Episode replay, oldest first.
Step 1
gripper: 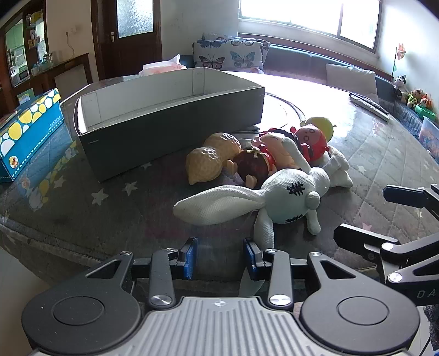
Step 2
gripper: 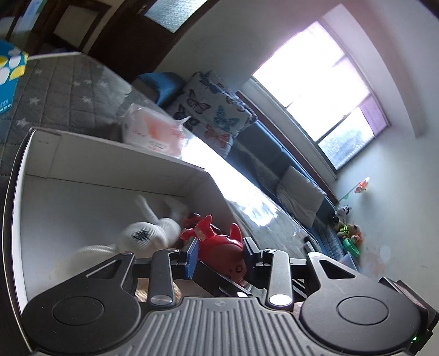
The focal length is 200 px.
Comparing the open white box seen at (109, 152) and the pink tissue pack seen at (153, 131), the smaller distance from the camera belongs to the open white box.
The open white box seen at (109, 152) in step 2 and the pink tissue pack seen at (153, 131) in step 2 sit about 0.14 meters from each other.
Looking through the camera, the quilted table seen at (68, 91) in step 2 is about 0.29 meters away.
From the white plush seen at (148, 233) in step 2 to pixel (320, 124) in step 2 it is 3.03 meters.
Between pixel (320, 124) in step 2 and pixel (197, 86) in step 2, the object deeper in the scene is pixel (320, 124) in step 2.
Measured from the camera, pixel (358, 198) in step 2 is 2.31 meters away.
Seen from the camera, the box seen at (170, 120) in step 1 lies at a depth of 0.23 meters.
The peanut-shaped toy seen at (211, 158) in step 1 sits 0.20 meters from the camera.
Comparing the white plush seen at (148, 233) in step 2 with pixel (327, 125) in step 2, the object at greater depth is pixel (327, 125) in step 2.
